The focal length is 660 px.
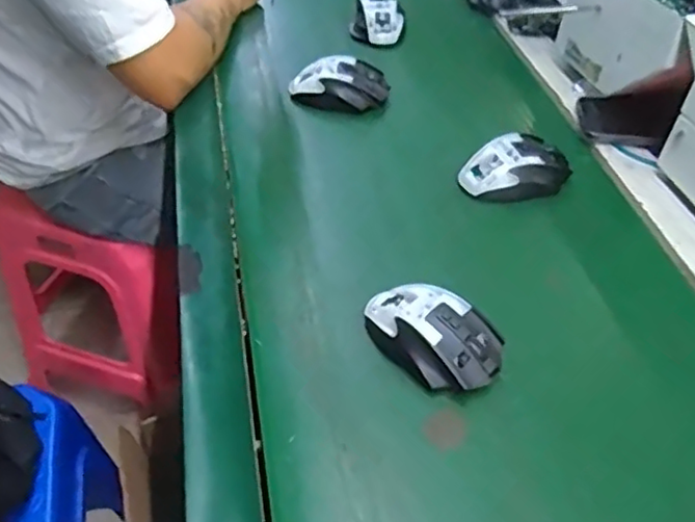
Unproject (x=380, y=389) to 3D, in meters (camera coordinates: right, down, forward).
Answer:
(0.025, 0.099, 0.510)

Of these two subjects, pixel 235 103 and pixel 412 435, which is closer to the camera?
pixel 412 435

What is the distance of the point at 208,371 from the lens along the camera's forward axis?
49.9cm

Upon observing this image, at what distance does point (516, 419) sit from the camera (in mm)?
496

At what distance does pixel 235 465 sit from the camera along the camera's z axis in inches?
17.94

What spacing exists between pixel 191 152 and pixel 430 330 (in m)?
0.342

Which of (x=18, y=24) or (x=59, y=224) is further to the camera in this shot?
(x=59, y=224)

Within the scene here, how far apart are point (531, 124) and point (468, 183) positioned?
0.172 m

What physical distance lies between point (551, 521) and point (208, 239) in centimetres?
37.3

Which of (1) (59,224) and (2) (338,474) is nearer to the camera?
(2) (338,474)

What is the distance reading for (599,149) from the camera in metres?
0.753

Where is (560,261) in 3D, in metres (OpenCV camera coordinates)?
(0.211, 0.001, 0.661)

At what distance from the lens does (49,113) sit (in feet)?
2.886

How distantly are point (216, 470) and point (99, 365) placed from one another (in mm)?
926

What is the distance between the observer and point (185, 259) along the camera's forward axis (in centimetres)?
59.4

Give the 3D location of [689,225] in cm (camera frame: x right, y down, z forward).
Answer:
(34.5, -3.6, 67.7)

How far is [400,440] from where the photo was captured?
481 millimetres

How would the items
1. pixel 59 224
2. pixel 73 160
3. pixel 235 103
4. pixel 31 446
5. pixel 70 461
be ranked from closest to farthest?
pixel 31 446, pixel 70 461, pixel 235 103, pixel 73 160, pixel 59 224

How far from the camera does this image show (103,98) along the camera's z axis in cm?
90.2

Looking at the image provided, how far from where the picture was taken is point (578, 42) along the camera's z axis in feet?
2.695

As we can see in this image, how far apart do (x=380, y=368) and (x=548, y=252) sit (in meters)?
0.244

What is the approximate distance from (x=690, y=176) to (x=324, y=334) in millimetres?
408

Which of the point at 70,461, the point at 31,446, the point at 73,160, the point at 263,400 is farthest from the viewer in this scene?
the point at 73,160
